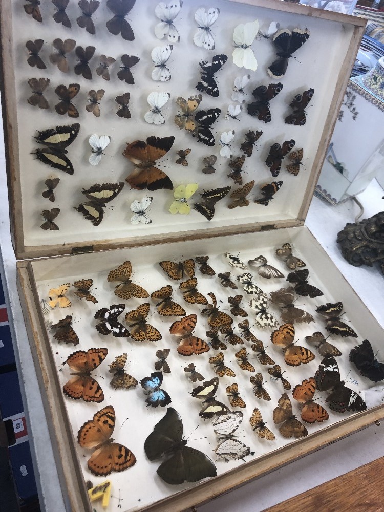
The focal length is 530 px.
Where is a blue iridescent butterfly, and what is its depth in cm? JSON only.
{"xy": [155, 390], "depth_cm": 61.9}
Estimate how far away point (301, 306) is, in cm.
77.2
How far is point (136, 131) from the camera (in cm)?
63.8
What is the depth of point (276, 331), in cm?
70.9
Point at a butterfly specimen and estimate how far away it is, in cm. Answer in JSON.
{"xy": [176, 452], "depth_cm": 57.1}
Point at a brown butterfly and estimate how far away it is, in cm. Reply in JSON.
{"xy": [104, 444], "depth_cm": 56.2}
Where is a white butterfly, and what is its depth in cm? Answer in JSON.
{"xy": [245, 45], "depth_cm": 61.8}
